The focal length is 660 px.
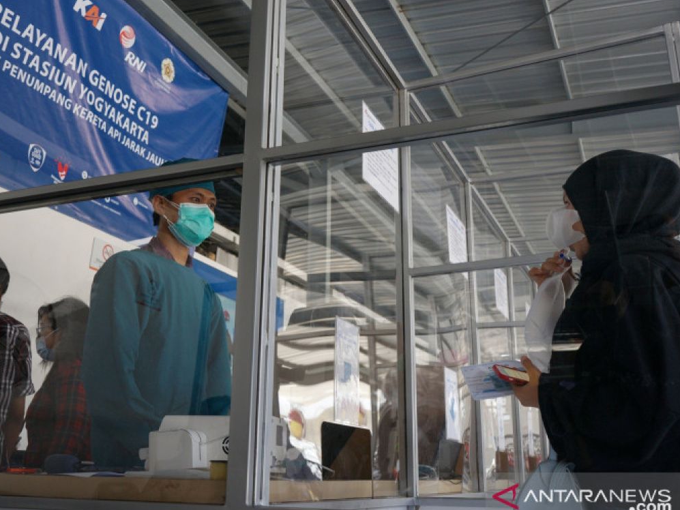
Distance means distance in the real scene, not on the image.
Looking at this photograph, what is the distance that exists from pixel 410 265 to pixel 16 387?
131 cm

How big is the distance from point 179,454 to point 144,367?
23 cm

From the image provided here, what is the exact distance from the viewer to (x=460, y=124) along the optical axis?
1288mm

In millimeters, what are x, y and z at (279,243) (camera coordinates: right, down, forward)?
(-133, -26, 1448)

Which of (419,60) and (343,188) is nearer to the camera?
(343,188)

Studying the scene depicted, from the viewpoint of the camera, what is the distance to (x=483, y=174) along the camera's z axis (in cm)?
159

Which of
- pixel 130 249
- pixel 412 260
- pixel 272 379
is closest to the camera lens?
pixel 272 379

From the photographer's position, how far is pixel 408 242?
2.41 m

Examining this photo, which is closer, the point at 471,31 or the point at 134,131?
the point at 471,31

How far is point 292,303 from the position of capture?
1536 mm

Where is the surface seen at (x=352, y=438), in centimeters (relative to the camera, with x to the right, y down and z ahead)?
(3, 51, 184)

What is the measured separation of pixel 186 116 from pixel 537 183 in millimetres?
2080

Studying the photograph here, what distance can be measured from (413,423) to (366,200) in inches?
29.9

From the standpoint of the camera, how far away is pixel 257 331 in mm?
1324

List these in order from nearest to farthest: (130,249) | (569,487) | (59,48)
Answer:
1. (569,487)
2. (130,249)
3. (59,48)

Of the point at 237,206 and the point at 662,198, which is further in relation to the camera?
the point at 237,206

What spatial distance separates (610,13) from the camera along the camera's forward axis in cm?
177

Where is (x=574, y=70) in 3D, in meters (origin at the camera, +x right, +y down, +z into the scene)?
(0.54, -0.43, 1.50)

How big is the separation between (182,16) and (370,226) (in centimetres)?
144

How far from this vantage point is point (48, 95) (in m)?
2.65

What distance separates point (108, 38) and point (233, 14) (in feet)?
3.89

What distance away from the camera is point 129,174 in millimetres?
1584

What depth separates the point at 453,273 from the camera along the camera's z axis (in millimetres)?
2169
